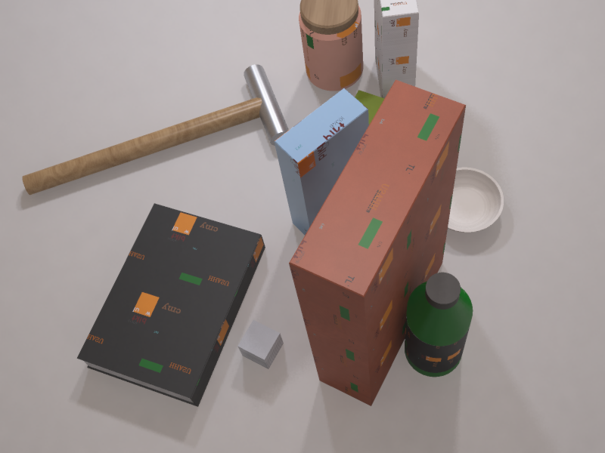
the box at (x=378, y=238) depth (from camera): 57.7 cm
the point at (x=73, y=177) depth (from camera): 96.8 cm
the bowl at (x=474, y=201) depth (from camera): 91.4 cm
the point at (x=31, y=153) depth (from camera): 100.8 cm
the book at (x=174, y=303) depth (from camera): 85.9 cm
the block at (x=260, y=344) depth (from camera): 82.9 cm
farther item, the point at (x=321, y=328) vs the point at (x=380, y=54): the point at (x=380, y=54)
